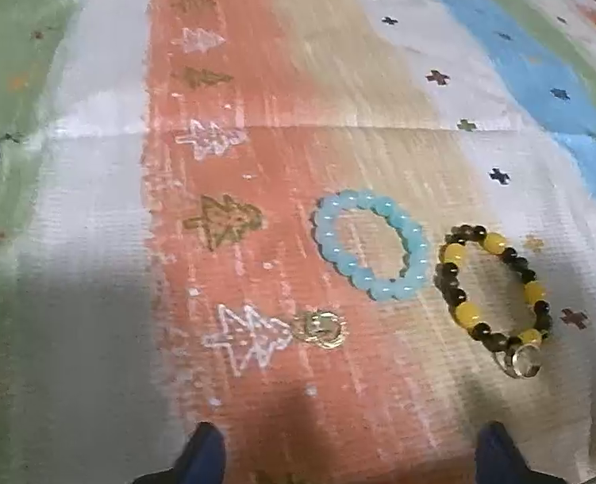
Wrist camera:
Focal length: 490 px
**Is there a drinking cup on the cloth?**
No, there is no cup on the cloth.

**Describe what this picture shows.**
Two beaded bracelets and two small shiny ring-like pieces of jewelry lie on a colorful striped cloth decorated with tree and cross shapes, with the dark tips of a gripper at the bottom edge.

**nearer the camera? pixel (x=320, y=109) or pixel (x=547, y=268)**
Pixel (x=547, y=268)

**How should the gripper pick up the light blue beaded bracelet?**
Pinch the beads gently on one side of the loop and lift slowly so the strand isn't overstretched.

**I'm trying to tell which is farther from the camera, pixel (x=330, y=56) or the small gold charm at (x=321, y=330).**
Pixel (x=330, y=56)

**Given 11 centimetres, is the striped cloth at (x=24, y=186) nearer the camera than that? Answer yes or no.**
No

